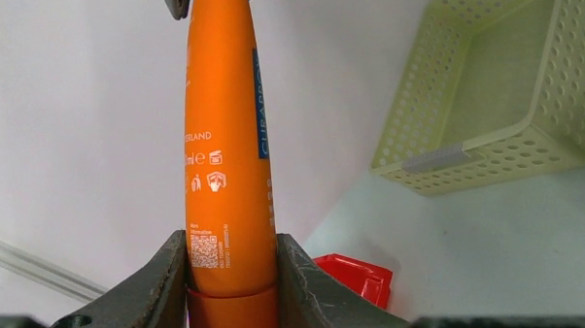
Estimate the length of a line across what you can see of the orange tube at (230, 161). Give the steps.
Physical size ~ 2.5 cm
Edge pixels: (184, 163), (269, 160)
Size in pixels = sqrt((269 - 184)**2 + (163 - 160)**2) = 85 px
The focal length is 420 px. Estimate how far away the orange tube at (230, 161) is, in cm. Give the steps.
Distance = focal length * physical size / size in pixels = 420 * 2.5 / 85 = 12.4 cm
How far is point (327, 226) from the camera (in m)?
0.721
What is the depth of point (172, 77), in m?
0.656
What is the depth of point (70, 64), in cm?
65.0
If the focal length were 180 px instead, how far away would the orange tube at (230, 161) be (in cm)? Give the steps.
Distance = focal length * physical size / size in pixels = 180 * 2.5 / 85 = 5.3 cm
